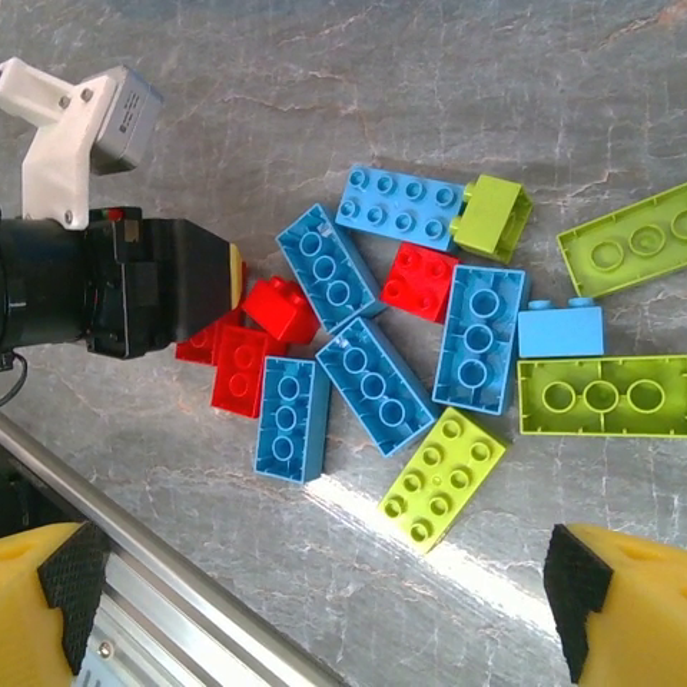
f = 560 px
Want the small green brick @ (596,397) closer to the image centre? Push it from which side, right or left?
right
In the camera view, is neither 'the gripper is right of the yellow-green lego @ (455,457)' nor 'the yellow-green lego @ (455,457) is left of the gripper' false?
no
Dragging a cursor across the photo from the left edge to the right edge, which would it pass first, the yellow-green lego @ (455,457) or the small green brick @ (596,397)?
the yellow-green lego
